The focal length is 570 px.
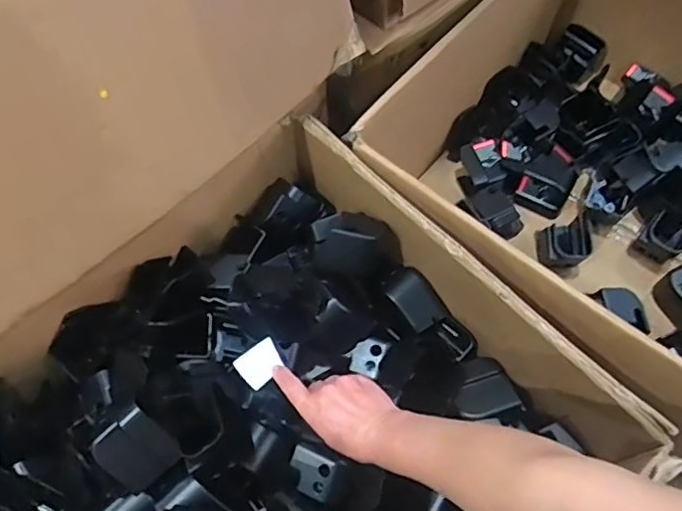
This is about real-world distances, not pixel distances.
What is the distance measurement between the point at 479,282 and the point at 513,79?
563 millimetres

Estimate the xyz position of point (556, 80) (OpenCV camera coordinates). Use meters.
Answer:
(0.368, -0.301, 0.973)

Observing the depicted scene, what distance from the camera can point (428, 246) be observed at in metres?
0.611

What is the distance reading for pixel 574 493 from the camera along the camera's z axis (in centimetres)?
31.2

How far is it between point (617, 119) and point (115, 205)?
0.783m

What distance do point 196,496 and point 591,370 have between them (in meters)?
0.400

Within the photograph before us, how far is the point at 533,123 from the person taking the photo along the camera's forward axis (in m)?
0.930

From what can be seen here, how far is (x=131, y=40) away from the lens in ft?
1.573

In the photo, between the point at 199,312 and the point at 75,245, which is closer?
the point at 75,245

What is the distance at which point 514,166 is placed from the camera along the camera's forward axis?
0.888 m

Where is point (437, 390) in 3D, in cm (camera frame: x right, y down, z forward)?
(11.4, 16.0, 67.0)

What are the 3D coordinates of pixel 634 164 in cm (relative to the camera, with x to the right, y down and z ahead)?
(47.6, -14.8, 92.4)

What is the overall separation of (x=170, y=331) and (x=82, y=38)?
359 mm

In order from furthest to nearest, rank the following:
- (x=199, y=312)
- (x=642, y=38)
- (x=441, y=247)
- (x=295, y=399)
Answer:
(x=642, y=38)
(x=199, y=312)
(x=441, y=247)
(x=295, y=399)

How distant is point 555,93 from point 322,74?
0.520 metres

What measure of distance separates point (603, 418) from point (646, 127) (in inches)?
21.53

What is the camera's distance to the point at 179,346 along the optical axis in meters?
0.689

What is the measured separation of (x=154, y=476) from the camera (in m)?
0.544

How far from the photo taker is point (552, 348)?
547 mm

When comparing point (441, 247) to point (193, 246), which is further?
point (193, 246)

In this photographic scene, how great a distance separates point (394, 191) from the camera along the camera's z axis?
61.9 centimetres

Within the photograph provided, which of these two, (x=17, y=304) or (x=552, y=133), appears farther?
(x=552, y=133)

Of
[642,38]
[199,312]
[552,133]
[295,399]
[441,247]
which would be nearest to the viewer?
[295,399]
